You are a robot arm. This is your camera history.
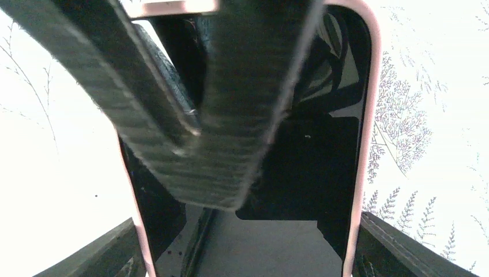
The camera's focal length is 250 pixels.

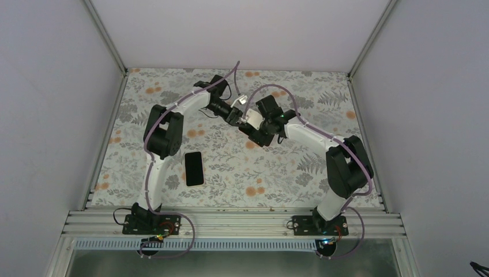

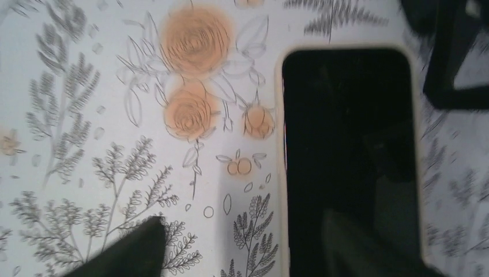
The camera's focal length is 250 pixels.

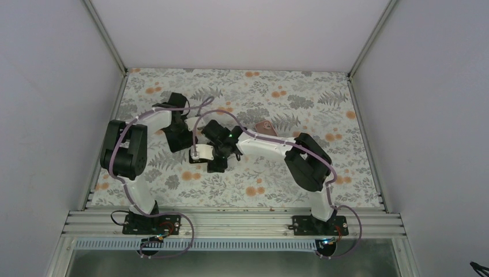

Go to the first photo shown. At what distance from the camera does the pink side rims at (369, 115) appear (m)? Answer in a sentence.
The camera is 0.069 m from the pink side rims at (369, 115).

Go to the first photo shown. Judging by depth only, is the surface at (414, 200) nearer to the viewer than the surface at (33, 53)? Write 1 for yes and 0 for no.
0

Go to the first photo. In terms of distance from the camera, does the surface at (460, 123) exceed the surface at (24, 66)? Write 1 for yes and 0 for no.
1

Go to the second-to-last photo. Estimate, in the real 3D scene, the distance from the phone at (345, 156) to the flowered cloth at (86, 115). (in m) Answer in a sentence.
I'd say 0.147 m.

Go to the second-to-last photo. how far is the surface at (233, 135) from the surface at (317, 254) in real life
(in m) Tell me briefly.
Best guess: 0.082 m.

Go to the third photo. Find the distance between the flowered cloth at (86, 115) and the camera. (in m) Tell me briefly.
Somewhere near 0.137 m.

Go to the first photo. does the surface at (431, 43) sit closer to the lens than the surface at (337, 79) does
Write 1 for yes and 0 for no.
0

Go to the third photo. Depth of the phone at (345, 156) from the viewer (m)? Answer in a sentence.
Its depth is about 0.140 m.

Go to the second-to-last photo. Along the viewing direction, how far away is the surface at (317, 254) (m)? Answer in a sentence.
The depth is 0.138 m.

